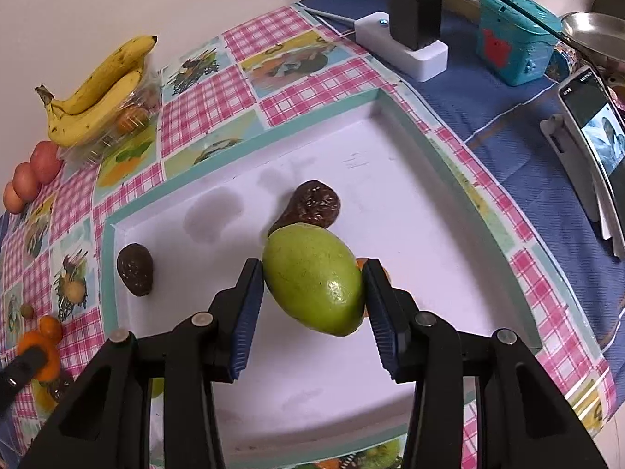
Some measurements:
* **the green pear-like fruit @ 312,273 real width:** 3.4 cm
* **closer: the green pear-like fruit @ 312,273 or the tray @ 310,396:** the green pear-like fruit
